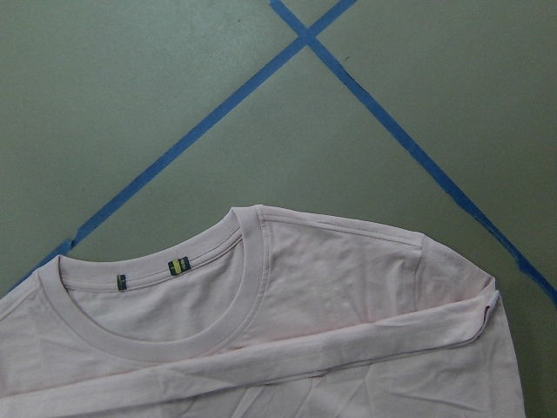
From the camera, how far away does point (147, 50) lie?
1.166 ft

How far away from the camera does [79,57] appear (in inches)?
14.14

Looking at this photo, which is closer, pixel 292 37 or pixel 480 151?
pixel 480 151

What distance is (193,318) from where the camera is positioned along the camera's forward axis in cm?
32.5

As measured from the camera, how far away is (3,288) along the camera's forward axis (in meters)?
0.338

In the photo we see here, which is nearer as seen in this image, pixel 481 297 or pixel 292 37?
pixel 481 297

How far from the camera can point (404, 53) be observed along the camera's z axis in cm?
33.8

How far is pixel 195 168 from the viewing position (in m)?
0.339

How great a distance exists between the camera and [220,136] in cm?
34.1

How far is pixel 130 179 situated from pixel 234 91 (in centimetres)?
11.6

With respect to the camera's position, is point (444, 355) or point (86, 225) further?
point (86, 225)

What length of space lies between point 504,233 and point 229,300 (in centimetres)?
22.4

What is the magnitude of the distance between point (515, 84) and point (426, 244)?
15.2 centimetres

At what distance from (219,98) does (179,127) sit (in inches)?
1.66

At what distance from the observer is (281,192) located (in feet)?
1.089

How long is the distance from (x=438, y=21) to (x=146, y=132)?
0.871ft

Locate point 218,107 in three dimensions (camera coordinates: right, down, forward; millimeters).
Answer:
(-53, -86, 344)

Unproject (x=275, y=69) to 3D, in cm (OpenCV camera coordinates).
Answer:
(-0.4, -11.9, 34.5)

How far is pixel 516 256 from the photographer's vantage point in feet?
1.030

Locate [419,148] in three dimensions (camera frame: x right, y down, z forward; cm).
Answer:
(11.4, -4.8, 32.8)

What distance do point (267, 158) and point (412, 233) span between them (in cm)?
13.2
